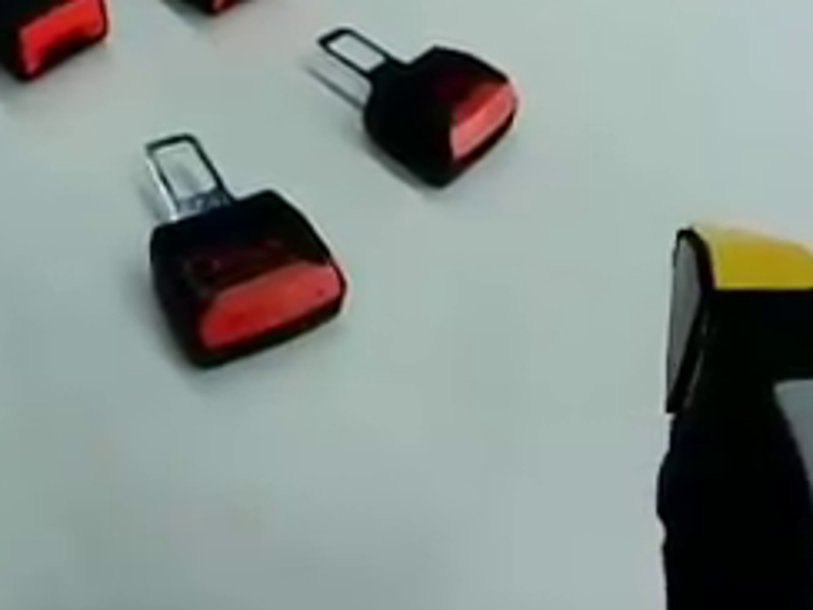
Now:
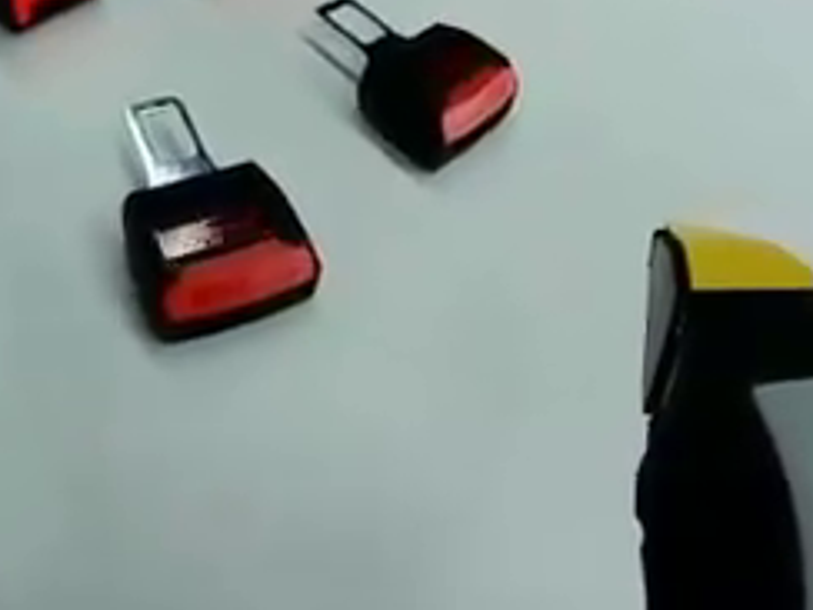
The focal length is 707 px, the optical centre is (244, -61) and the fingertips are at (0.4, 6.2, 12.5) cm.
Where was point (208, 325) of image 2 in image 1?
[241, 348]
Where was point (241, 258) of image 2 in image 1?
[270, 282]
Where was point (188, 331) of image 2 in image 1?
[222, 356]
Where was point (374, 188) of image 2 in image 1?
[386, 207]
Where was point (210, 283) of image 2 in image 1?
[243, 309]
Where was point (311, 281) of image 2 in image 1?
[337, 300]
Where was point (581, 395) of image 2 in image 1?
[593, 400]
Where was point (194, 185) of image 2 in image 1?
[217, 216]
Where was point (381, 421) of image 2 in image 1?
[413, 429]
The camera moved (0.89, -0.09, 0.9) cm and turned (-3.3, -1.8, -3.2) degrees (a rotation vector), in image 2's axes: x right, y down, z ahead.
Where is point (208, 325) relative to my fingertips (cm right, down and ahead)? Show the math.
Same point in image 1: (241, 348)
Lens distortion: large, but it has little effect on this depth
With the camera's turn undone = (241, 348) rotated by (3.3, 1.8, 3.2) degrees = (242, 295)
Shift in x = 242 - 208 = 34 px
Pixels from centre = 242 - 244 = -2 px
Depth = (focal length * move right - pixels from centre * move ahead) / shift = (707 * 0.89 - (-2) * 0.9) / 34 = (629.23 - (-1.8)) / 34 = 631.03 / 34 = 18.6 cm
Right of the camera ~ -1.1 cm
Down from the camera ~ 11.4 cm
From the fingertips = (right, down, depth) - fingertips = (-1.1, 11.4, 18.6) - (0.4, 6.2, 12.5) = (-1.5, 5.2, 6.1) cm
Would the fingertips close on that exact spot? no
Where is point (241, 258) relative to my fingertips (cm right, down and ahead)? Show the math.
Same point in image 1: (270, 282)
Lens distortion: large, but it has little effect on this depth
With the camera's turn undone = (270, 282) rotated by (3.3, 1.8, 3.2) degrees = (274, 235)
Shift in x = 274 - 241 = 33 px
Pixels from centre = 274 - 244 = 30 px
Depth = (focal length * move right - pixels from centre * move ahead) / shift = (707 * 0.89 - 30 * 0.9) / 33 = (629.23 - 27) / 33 = 602.23 / 33 = 18.2 cm
Right of the camera ~ -0.1 cm
Down from the camera ~ 8.8 cm
From the fingertips = (right, down, depth) - fingertips = (-0.1, 8.8, 18.2) - (0.4, 6.2, 12.5) = (-0.5, 2.6, 5.7) cm
Would the fingertips close on that exact spot? no
